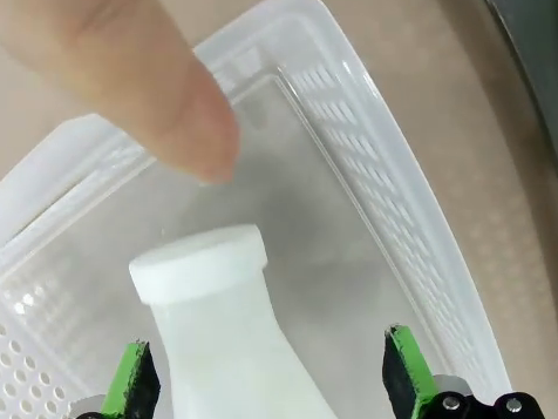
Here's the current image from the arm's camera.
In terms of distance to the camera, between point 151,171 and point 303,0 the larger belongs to point 151,171.
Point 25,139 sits 15.8 cm from the camera.
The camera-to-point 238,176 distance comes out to 18.3 cm.
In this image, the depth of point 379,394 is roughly 23.0 cm.
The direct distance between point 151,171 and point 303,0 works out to 10.1 cm.
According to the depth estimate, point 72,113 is 15.9 cm from the camera.
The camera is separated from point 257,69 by 16.5 cm.
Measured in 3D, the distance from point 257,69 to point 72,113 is 7.9 cm.
